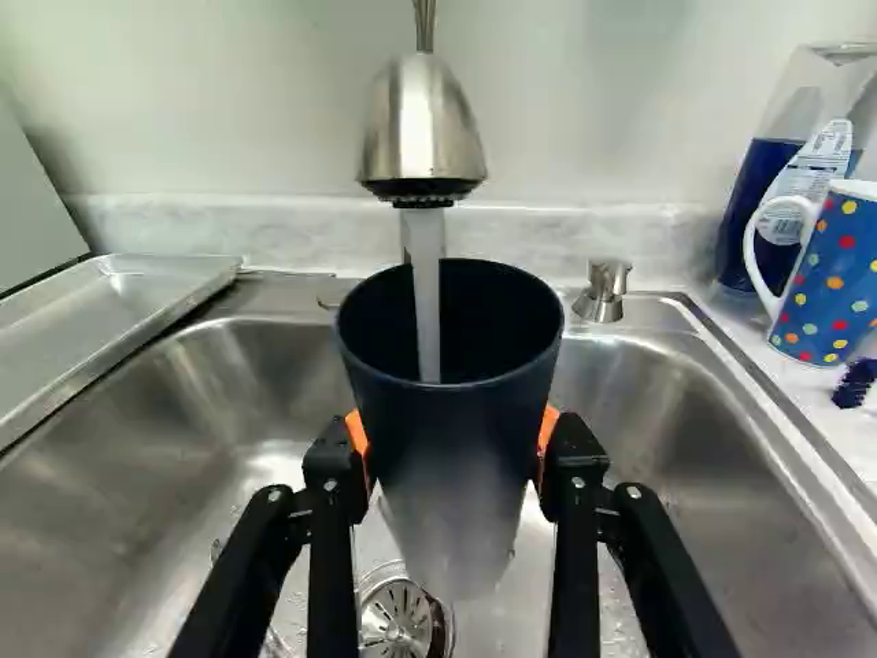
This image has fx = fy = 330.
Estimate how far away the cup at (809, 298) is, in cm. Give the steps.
True size ~ 14.0 cm
Endpoints: (809, 200), (809, 363)
Apparent size = 363 - 200 = 163 px
Distance = focal length * true size / apparent size = 330 * 14.0 / 163 = 28.3 cm
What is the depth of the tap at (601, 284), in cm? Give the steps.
True size ~ 6.4 cm
Endpoints: (595, 321), (606, 259)
Apparent size = sqrt((606 - 595)**2 + (321 - 259)**2) = 63 px
Distance = focal length * true size / apparent size = 330 * 6.4 / 63 = 33.5 cm
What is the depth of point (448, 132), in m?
0.115
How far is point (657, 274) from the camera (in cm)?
41.2
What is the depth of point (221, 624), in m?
0.080
